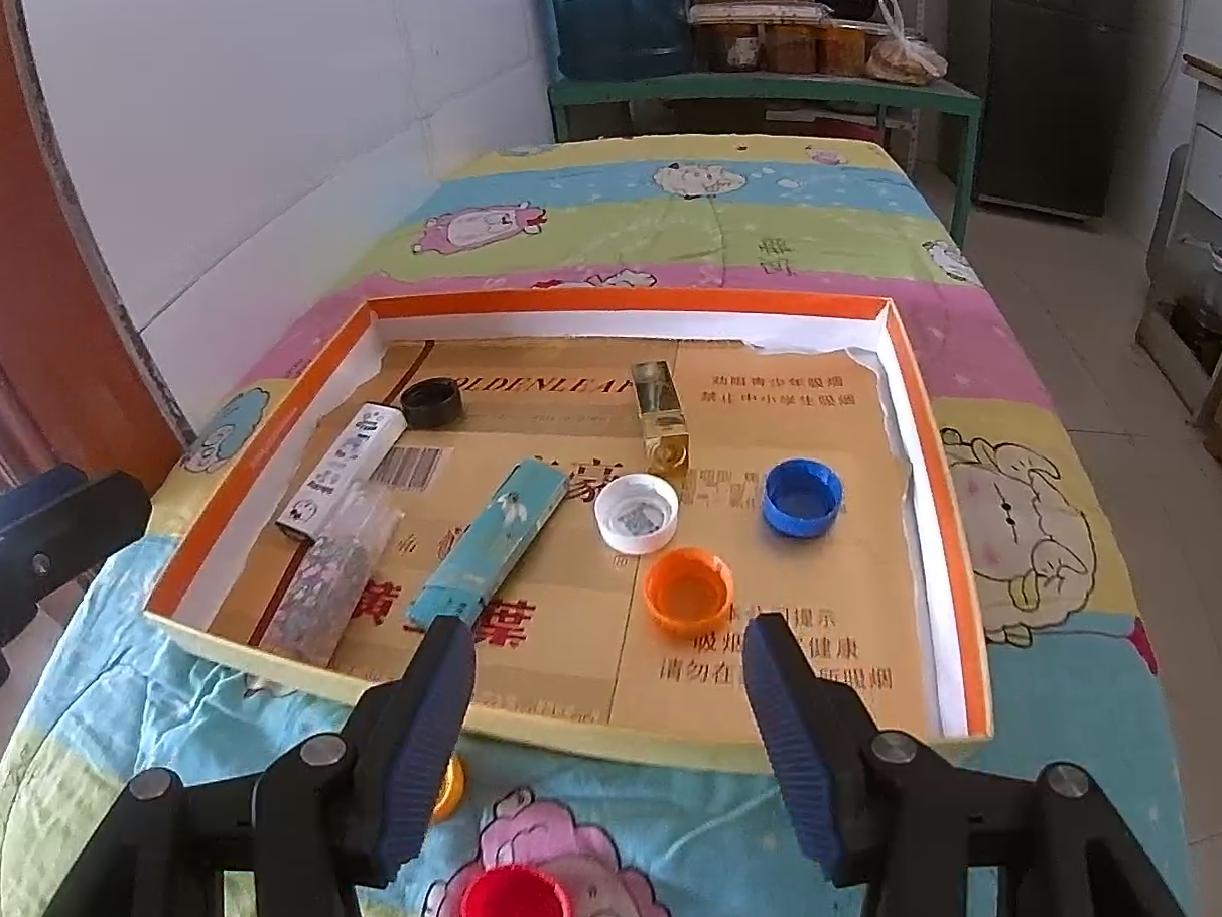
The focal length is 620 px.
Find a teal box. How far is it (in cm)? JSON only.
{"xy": [495, 540], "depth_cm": 22.5}
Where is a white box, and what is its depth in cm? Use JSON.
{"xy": [344, 470], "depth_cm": 26.0}
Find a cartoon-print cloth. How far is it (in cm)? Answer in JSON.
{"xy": [721, 208], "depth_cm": 47.2}
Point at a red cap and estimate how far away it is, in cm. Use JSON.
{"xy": [515, 913], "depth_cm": 13.8}
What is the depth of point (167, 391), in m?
0.31
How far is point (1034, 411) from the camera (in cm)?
26.5
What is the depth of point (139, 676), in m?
0.20
